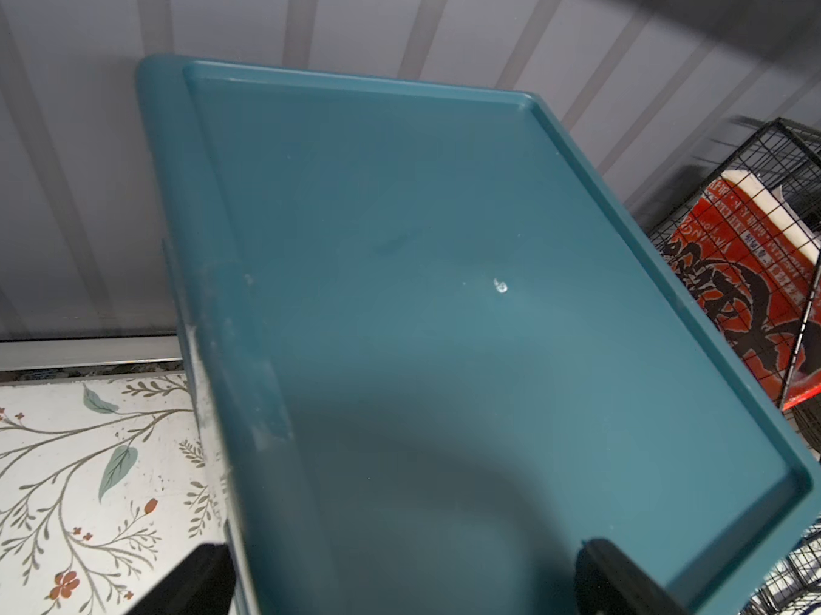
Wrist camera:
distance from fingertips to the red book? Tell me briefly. The separation between the fingertips and the red book measures 33.2 centimeters.
